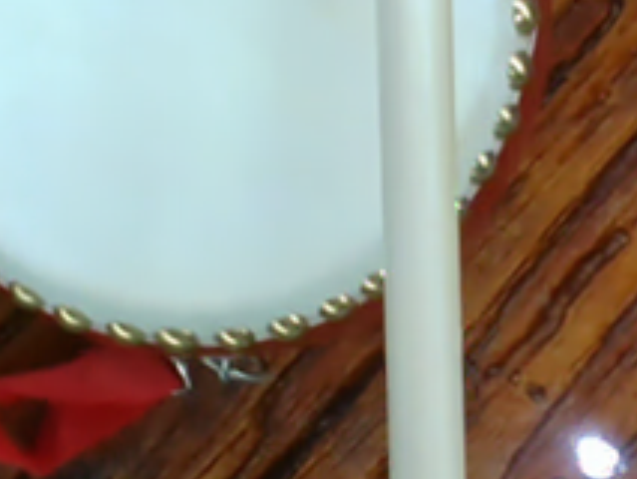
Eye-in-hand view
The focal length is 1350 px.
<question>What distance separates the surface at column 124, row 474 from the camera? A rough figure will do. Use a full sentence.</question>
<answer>The surface at column 124, row 474 has a depth from the camera of 45 cm.</answer>
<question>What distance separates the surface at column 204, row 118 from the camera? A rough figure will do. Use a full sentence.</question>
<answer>The surface at column 204, row 118 has a depth from the camera of 32 cm.</answer>
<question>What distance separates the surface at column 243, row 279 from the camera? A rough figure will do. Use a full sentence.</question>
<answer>The surface at column 243, row 279 has a depth from the camera of 33 cm.</answer>
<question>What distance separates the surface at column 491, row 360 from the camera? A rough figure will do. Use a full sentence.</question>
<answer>The surface at column 491, row 360 has a depth from the camera of 44 cm.</answer>
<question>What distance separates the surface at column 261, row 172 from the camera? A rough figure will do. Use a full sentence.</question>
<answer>The surface at column 261, row 172 has a depth from the camera of 32 cm.</answer>
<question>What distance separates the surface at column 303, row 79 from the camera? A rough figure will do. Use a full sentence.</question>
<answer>The surface at column 303, row 79 has a depth from the camera of 32 cm.</answer>
